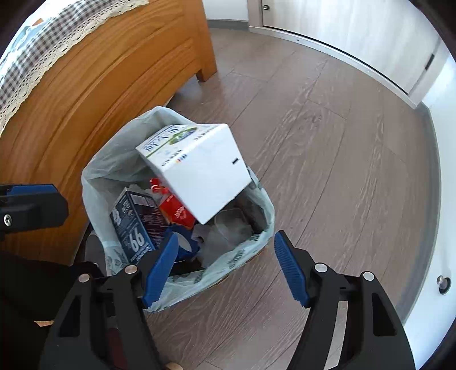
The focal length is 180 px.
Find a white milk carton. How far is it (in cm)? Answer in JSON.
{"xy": [199, 176], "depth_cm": 15.0}
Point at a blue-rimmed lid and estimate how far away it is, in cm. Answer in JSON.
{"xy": [185, 245], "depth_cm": 22.3}
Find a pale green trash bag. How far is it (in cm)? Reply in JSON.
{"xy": [97, 171], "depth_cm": 24.5}
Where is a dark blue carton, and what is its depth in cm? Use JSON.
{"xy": [134, 222], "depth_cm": 21.0}
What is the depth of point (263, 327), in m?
0.293
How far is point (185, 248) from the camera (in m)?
0.218
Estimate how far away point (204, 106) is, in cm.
48.9
